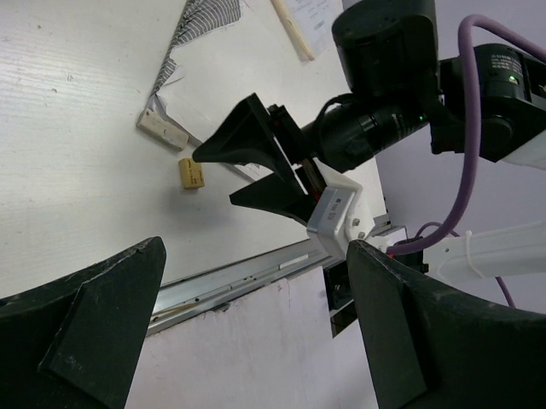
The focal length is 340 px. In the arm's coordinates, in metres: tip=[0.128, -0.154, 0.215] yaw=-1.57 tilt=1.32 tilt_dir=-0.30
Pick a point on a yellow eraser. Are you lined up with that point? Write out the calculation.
Yellow eraser: pixel (191, 174)
Where the gripper would land if lowered straight down: (73, 273)
Offset right in the picture ≈ 0.096 m
Offset up in the picture ≈ 0.115 m
Picture right, in the arm's axes = (cos(yaw), sin(yaw)) = (cos(-1.57), sin(-1.57)) = (0.001, -1.000)
Picture up, in the arm's axes = (-sin(yaw), cos(yaw)) = (1.000, 0.001)
Move = offset right · picture right + offset up · picture up = 0.096 · (0.001, -1.000) + 0.115 · (1.000, 0.001) = (0.115, -0.096) m
New position = tip + move = (0.128, -0.154) + (0.115, -0.096) = (0.243, -0.250) m
Length of the move = √(0.115² + (-0.096)²) = 0.150 m
Lined up (within 0.02 m)? 0.150 ≥ 0.02, so no
